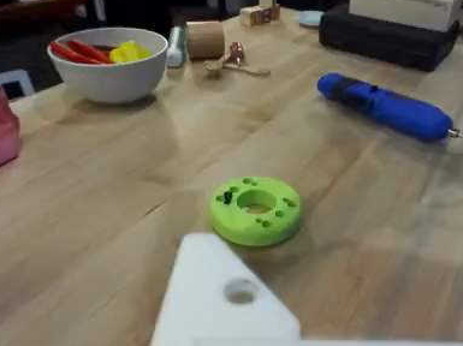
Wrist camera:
> I'd like the distance from the camera to the black box. Use inches. Don't guess: give NOT_FOUND if it isn't shown.
30.4 inches.
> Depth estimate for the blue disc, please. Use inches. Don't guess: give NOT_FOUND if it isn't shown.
NOT_FOUND
> Tell me the width of the blue screwdriver in the real world. Use inches. Don't guess: give NOT_FOUND if it isn't shown.
1.7 inches
